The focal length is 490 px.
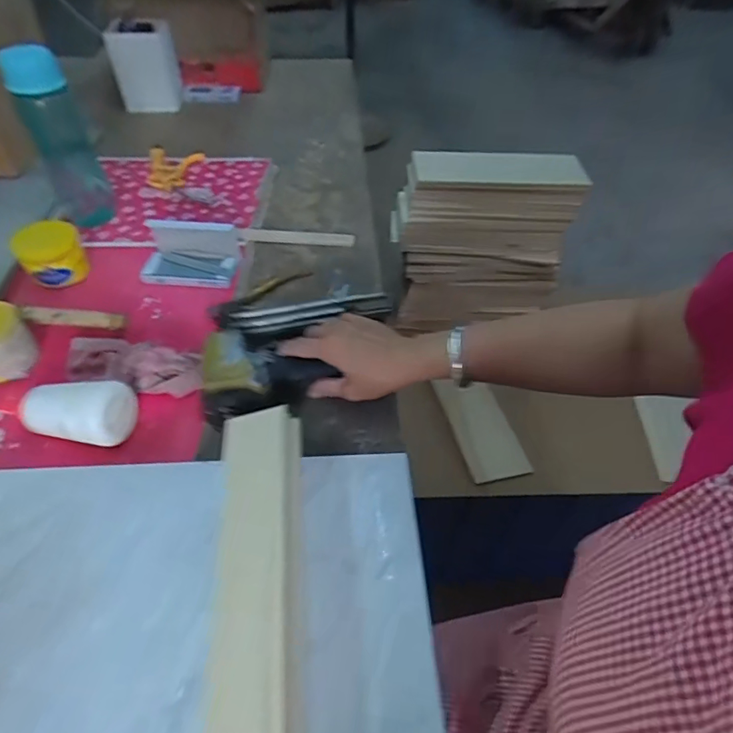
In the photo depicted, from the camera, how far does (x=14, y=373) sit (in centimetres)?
57.1

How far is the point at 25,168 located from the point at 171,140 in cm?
29.9

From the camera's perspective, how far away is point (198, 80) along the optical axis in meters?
1.212

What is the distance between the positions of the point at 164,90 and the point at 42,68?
1.637 feet

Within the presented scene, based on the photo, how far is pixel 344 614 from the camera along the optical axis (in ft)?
1.260

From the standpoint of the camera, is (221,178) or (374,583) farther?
(221,178)

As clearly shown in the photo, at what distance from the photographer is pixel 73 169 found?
29.37 inches

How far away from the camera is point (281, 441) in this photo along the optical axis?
462 millimetres

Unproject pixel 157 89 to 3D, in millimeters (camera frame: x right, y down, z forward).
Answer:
(-468, -621, 1095)

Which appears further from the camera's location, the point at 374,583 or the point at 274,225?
the point at 274,225

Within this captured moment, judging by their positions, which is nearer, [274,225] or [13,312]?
[13,312]

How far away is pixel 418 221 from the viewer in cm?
81.8

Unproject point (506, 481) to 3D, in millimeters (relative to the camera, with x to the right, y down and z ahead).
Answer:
(224, 184, 782)

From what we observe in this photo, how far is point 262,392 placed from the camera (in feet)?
1.649

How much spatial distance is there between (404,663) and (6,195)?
908 millimetres

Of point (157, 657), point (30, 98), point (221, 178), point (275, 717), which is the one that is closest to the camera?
point (275, 717)

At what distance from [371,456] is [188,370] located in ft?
0.769

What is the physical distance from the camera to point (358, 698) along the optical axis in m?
0.350

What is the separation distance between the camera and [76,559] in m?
0.411

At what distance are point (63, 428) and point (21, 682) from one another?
0.217 meters

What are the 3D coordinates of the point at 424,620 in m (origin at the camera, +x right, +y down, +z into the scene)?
(0.046, 0.202, 0.388)

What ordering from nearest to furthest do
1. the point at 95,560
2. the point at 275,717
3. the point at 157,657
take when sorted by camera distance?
the point at 275,717 < the point at 157,657 < the point at 95,560

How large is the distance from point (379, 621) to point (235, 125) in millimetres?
1008
